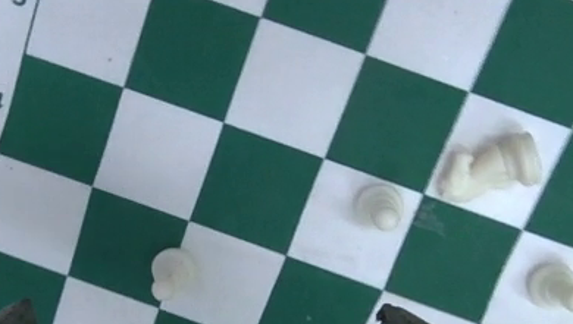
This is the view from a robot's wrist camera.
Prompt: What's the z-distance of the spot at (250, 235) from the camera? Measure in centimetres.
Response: 23.0

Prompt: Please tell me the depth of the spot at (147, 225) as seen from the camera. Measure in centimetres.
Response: 22.8

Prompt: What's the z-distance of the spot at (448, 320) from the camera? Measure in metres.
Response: 0.234

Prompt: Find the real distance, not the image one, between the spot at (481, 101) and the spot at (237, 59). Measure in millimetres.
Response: 83

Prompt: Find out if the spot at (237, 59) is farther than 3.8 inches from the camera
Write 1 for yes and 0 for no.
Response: 1

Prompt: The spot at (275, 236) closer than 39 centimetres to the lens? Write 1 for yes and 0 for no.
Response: 1

